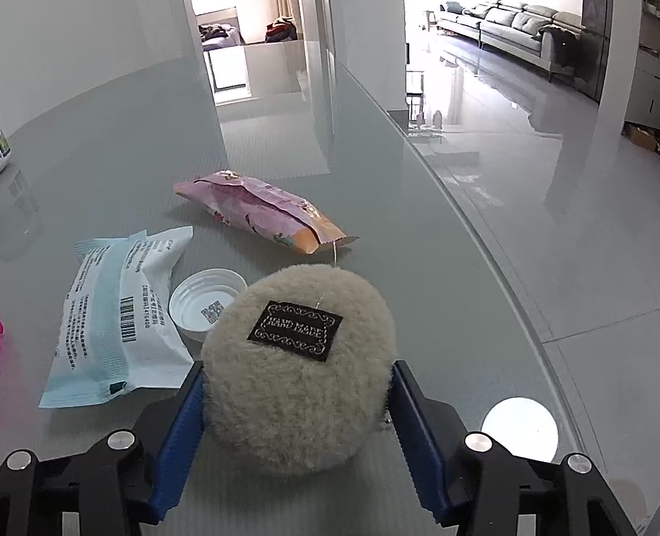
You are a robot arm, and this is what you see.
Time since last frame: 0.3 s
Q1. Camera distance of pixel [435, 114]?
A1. 229.6 cm

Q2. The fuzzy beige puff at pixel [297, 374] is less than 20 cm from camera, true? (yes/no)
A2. Yes

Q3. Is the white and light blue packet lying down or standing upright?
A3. It is lying down.

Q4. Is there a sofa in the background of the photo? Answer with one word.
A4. Yes

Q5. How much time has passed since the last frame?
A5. 0.3 s have passed since the last frame.

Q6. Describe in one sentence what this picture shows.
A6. A gripper with two fingers is around a fuzzy beige round object with a black label, with small packets and a white cap nearby on a shiny grey surface.

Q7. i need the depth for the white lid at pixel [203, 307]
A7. 17.2 cm

